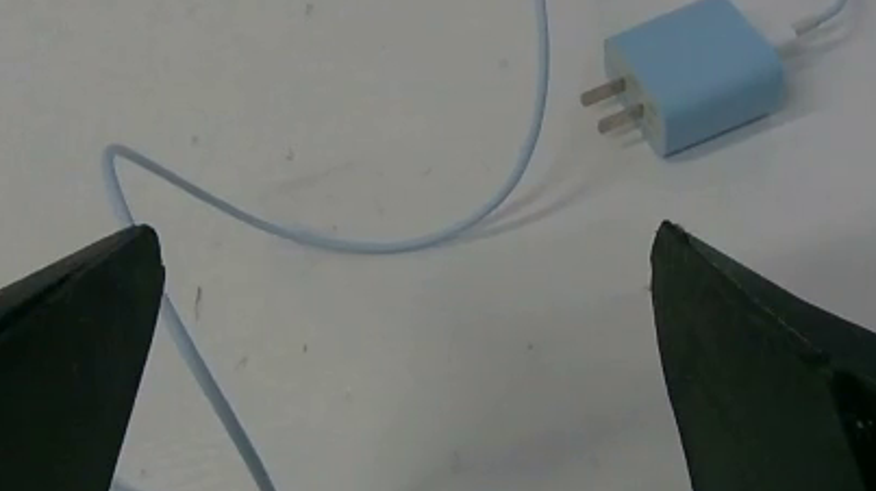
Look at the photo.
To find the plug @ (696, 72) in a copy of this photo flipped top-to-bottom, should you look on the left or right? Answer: right
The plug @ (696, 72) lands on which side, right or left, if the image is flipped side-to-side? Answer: left
